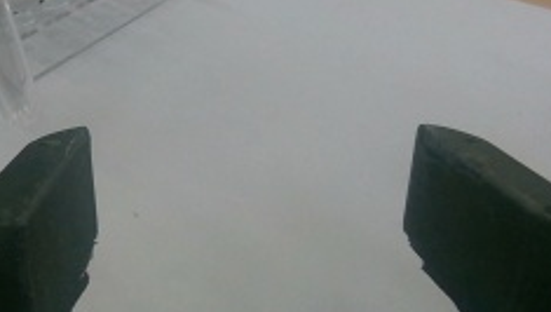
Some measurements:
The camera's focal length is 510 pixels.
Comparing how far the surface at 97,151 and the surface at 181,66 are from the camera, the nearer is the surface at 97,151.
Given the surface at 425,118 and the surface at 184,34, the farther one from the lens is the surface at 184,34.
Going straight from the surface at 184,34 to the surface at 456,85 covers 16.1 centimetres.
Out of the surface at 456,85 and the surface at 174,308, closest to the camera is the surface at 174,308.
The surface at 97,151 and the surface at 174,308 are 9.4 centimetres apart.
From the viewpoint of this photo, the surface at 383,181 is 23.6 centimetres away.
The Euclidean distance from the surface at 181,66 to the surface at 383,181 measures 13.2 centimetres.
